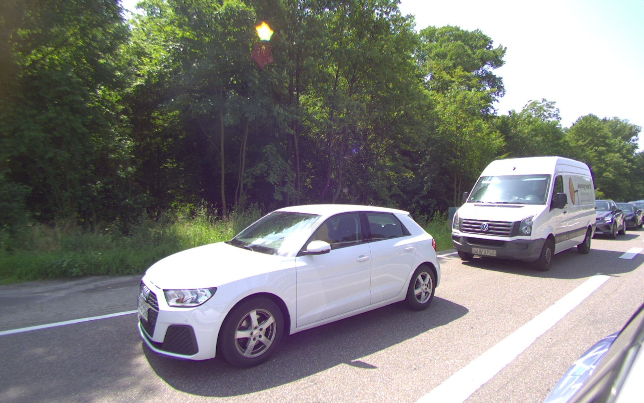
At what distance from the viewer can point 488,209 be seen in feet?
25.0

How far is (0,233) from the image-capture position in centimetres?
759

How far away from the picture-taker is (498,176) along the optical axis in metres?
8.65

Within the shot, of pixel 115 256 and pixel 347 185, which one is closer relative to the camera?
pixel 115 256

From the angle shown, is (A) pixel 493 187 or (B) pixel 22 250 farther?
(A) pixel 493 187

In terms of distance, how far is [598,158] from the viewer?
47.4 metres

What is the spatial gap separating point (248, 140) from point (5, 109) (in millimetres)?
9420

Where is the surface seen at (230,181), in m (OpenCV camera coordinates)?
(-5.99, -1.08, 22.82)

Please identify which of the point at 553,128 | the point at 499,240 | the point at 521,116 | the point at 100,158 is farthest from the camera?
the point at 553,128

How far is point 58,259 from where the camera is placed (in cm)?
631

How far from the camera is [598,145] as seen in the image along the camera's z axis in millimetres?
51628

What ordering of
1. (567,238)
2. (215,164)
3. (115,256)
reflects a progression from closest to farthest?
(115,256), (567,238), (215,164)

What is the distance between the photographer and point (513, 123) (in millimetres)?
38670

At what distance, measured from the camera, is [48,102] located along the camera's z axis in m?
9.25

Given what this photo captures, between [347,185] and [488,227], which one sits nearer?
[488,227]

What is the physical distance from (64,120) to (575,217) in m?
13.4

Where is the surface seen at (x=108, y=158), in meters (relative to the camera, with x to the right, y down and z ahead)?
(-7.35, -1.34, 11.72)

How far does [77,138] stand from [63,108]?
158cm

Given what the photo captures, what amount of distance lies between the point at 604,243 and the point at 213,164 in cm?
1624

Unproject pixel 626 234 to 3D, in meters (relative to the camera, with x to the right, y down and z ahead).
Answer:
(13.18, 1.52, 14.22)

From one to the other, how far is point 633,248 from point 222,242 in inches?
481

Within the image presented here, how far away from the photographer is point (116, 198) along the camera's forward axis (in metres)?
12.1

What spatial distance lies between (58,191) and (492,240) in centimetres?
1322
